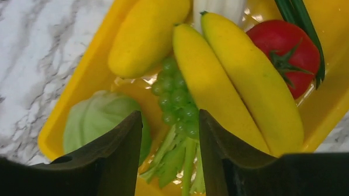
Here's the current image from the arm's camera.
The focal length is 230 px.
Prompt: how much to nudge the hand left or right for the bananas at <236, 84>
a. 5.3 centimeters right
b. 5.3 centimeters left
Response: a

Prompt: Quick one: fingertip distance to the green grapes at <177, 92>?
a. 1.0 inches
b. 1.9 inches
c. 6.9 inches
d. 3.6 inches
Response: d

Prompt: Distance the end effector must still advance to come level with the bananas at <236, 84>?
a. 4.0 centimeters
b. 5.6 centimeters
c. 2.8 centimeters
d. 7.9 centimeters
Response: a

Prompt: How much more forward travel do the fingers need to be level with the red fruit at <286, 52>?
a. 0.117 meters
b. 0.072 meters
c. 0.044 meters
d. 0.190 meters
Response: b

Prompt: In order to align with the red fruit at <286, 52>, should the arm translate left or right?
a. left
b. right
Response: b

